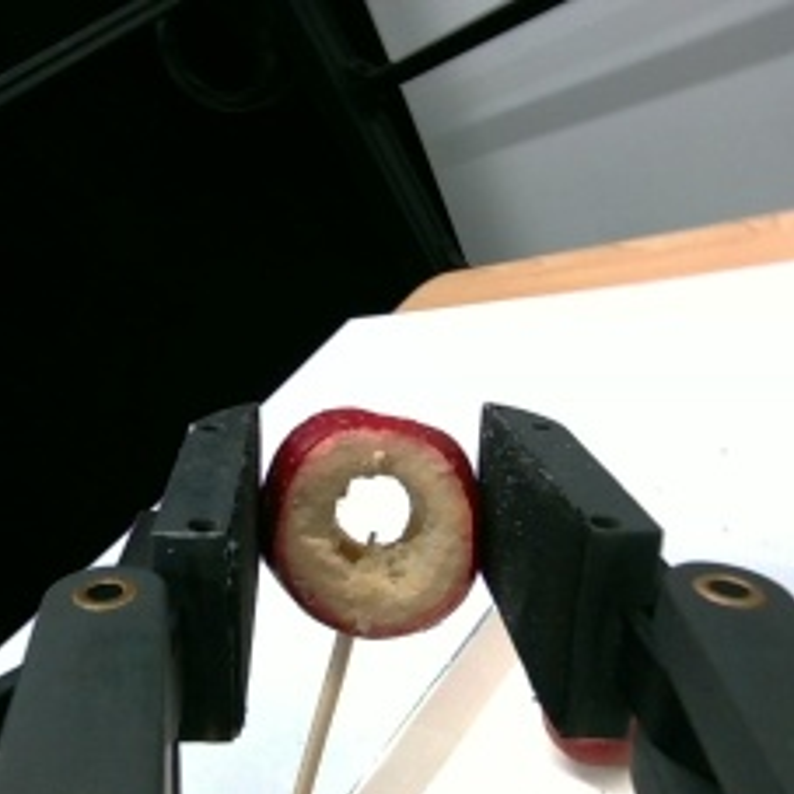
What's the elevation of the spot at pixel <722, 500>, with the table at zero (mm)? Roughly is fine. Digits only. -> 0
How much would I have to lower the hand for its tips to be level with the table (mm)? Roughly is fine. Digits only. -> 143
